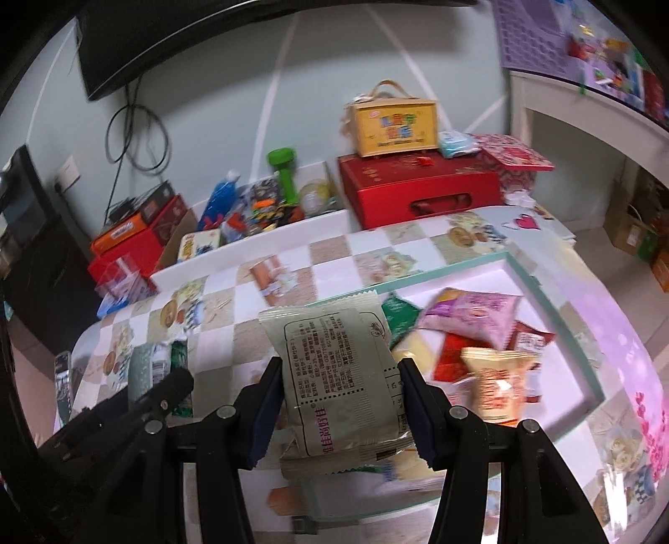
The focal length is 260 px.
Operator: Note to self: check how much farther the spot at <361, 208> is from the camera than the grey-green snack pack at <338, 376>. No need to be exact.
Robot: 36 cm.
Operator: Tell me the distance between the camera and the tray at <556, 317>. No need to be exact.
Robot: 21 cm.
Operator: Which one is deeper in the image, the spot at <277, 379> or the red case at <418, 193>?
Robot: The red case at <418, 193>.
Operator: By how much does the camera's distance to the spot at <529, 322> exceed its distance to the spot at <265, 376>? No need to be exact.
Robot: 14 cm.
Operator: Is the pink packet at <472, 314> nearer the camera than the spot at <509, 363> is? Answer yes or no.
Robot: No.
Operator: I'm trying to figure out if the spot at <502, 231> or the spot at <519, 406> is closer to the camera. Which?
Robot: The spot at <519, 406>.
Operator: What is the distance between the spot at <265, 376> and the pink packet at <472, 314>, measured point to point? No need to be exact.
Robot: 19 cm.
